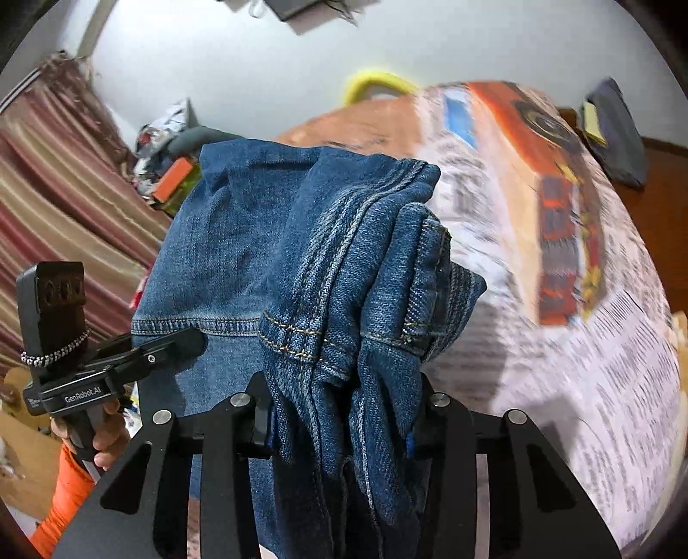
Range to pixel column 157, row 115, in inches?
About 48.9 in.
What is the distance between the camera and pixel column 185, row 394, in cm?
About 15.5 cm.
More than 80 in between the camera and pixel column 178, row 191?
No.
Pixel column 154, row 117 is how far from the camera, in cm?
About 125.3 cm.
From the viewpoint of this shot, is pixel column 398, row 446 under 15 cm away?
Yes.
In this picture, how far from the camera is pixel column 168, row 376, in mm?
About 157 mm.
